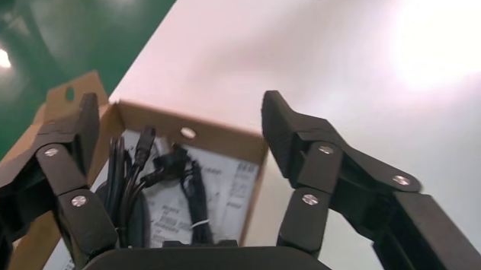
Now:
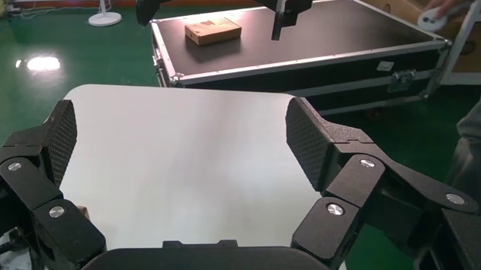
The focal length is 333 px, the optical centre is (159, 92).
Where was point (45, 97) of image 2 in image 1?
[128, 2]
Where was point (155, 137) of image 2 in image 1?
[326, 42]
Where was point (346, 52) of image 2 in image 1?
out of view
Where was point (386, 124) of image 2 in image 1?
out of view
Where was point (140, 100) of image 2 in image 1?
out of view
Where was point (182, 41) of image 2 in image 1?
out of view
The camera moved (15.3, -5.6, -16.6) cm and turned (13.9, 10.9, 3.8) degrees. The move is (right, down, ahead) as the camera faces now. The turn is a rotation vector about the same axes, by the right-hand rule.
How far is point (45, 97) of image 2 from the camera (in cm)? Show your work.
Match in image 1: (128, 2)
Lens distortion: small
Corrected for the turn = (128, 2) rotated by (-13.9, -10.9, -3.8) degrees = (61, 88)
Shift in x = 61 - 45 = 16 px
Pixels from centre = 61 - 159 = -98 px
Depth = (focal length * move right - pixels from centre * move ahead) / shift = (333 * 15.3 - (-98) * (-16.6)) / 16 = (5094.9 - 1626.8) / 16 = 3468.1 / 16 = 216.8 cm
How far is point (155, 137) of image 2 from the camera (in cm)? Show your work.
Match in image 1: (326, 42)
Lens distortion: small
Corrected for the turn = (326, 42) rotated by (-13.9, -10.9, -3.8) degrees = (251, 116)
Shift in x = 251 - 155 = 96 px
Pixels from centre = 251 - 159 = 92 px
Depth = (focal length * move right - pixels from centre * move ahead) / shift = (333 * 15.3 - 92 * (-16.6)) / 96 = (5094.9 - (-1527.2)) / 96 = 6622.1 / 96 = 69.0 cm
